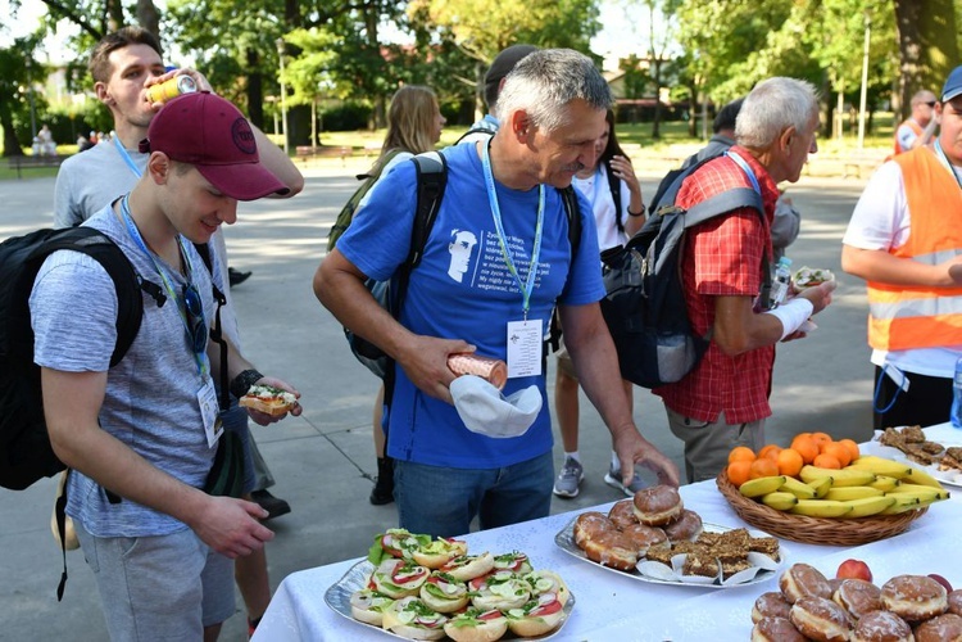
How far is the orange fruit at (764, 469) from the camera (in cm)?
235.2
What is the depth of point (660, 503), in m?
2.160
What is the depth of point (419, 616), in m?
1.732
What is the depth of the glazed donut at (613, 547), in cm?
202.1
